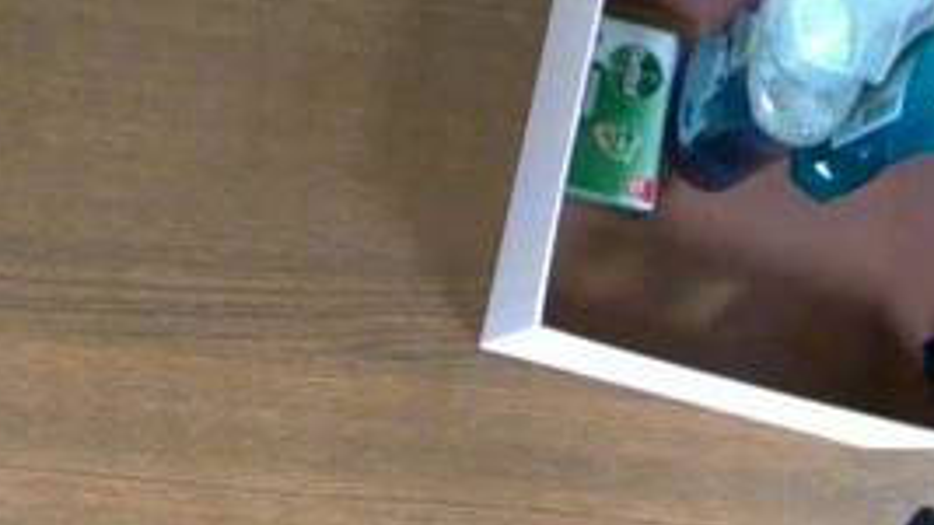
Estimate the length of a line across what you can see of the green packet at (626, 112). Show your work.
Physical span ≈ 8.9 cm
Endpoints: (609, 203), (644, 25)
Apparent span = √((644 - 609)² + (203 - 25)²) = 181 px
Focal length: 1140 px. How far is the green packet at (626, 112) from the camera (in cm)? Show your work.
Depth = focal length · physical span / apparent span = 1140 · 8.9 / 181 = 56.1 cm
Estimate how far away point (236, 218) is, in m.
0.525
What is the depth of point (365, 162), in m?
0.539
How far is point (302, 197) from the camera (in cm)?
53.1
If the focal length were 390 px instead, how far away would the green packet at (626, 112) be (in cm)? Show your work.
Depth = focal length · physical span / apparent span = 390 · 8.9 / 181 = 19.2 cm
